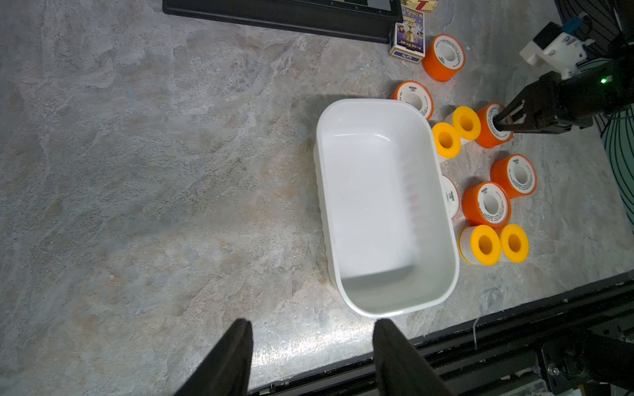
Q1. How far is the orange spool located at (485, 201) beyond where the jaws currently end, along the gripper axis in cm? Answer in a sentence.
A1. It's 27 cm.

Q2. lateral delta fingertips to the orange spool located at (485, 201)
Measure in cm. Tell me briefly.
A2. About 29 cm to the right.

Q3. how far ahead of the gripper tips is the shallow white storage box located at (388, 230) along its axis
Measure in cm. Tell me briefly.
A3. Estimated 21 cm.

Q4. If I wanted my jaws lined up with the shallow white storage box located at (388, 230), how far would I slide sideways in cm? Reply in plain English.
A4. 11 cm to the right to line up with the shallow white storage box located at (388, 230).

